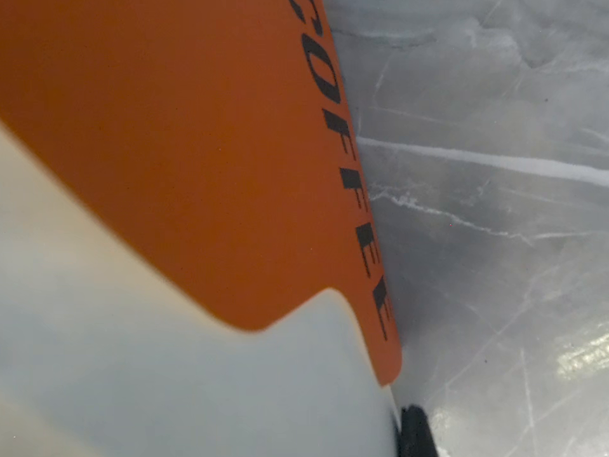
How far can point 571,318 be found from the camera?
0.392 feet

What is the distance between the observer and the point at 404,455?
7.9 centimetres

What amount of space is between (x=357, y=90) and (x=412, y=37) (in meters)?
0.024

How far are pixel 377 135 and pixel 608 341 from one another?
3.70 inches

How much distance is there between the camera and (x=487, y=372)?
0.131m

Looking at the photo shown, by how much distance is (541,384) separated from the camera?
4.90 inches

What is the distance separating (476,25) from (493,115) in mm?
28

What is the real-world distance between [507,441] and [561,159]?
0.278 ft

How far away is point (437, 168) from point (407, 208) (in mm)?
16

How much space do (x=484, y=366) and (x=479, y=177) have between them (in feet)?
0.185

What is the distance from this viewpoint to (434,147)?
0.131 metres

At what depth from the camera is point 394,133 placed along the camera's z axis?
0.446ft

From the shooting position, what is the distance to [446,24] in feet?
0.415

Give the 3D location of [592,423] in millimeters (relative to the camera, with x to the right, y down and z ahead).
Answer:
(88, 56, 120)

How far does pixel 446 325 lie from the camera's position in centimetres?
13.4

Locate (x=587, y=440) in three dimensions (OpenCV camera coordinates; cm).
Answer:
(8.6, 6.1, 12.1)

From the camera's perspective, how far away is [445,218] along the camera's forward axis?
13.2cm

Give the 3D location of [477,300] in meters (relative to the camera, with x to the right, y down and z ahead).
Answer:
(0.055, 0.022, 0.130)
